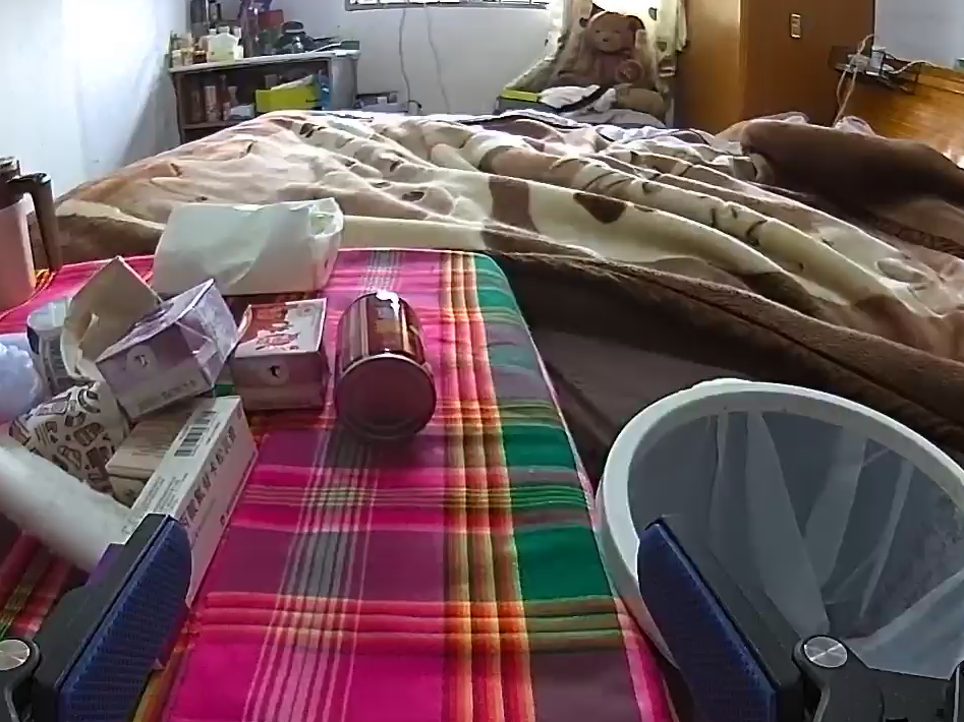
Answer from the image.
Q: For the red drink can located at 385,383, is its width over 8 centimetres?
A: No.
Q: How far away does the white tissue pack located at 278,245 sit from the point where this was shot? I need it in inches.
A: I'd say 18.3 inches.
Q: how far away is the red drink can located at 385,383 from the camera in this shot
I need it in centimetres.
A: 30.6 centimetres.
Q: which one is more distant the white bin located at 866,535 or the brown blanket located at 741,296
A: The more distant is the brown blanket.
